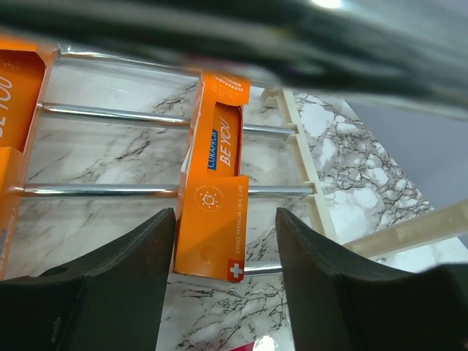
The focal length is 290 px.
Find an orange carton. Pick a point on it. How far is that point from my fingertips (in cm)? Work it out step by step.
Where the fingertips would meet: at (223, 215), depth ≈ 14.9 cm
Orange carton: at (213, 189), depth ≈ 16.0 cm
Forward = object depth - fingertip depth = 16.0 - 14.9 = 1.1 cm
Right of the fingertips ≈ -0.6 cm
Down from the fingertips ≈ -1.3 cm
Distance = √(forward² + right² + down²) = √(1.1² + (-0.6)² + (-1.3)²) = 1.8 cm
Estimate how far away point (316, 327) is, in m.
0.077
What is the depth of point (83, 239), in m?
0.179
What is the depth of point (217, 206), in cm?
15.5
